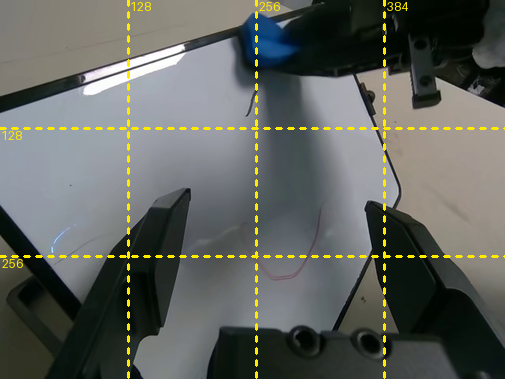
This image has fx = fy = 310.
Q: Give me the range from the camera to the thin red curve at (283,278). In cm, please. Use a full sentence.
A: As far as I can tell, the thin red curve at (283,278) is 18.6 cm from the camera.
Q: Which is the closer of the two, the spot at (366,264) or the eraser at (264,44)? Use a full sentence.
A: In this photo, of the spot at (366,264) and the eraser at (264,44), the one closer to the camera is the eraser at (264,44).
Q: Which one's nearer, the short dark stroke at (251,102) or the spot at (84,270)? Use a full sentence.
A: Comparing the short dark stroke at (251,102) with the spot at (84,270), the nearer to the camera is the spot at (84,270).
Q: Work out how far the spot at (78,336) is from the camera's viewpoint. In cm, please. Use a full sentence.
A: Measured from the camera, the spot at (78,336) is 6.1 cm away.
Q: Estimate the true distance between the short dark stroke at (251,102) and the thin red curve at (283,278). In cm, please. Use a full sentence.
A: From the short dark stroke at (251,102) to the thin red curve at (283,278) it is 10.4 cm.
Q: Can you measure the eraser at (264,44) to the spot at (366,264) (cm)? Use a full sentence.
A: distance from the eraser at (264,44) to the spot at (366,264) is roughly 18.5 cm
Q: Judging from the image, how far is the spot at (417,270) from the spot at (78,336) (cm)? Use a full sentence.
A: distance from the spot at (417,270) to the spot at (78,336) is roughly 8.5 cm
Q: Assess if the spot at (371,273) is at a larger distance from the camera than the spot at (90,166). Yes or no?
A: yes
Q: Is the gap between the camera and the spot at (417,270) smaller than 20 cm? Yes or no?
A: yes
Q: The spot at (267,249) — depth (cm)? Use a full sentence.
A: The camera is separated from the spot at (267,249) by 18.0 cm.
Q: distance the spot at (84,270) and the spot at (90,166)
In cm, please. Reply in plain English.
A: Straight-line distance, the spot at (84,270) to the spot at (90,166): 3.7 cm.
